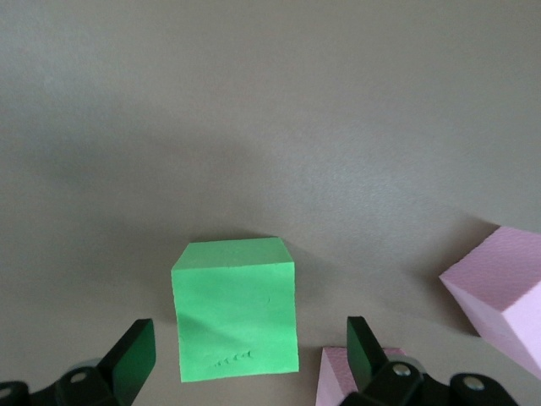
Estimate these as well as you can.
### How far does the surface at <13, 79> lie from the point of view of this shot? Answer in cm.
about 19.7cm

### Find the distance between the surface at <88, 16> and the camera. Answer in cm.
about 19.7cm

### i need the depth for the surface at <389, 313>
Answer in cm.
about 23.6cm

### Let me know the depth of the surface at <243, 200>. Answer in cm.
about 21.7cm

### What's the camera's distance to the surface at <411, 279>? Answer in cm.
about 23.5cm

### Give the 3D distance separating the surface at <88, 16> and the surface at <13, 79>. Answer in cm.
about 5.9cm

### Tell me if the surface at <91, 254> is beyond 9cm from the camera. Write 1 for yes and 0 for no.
1

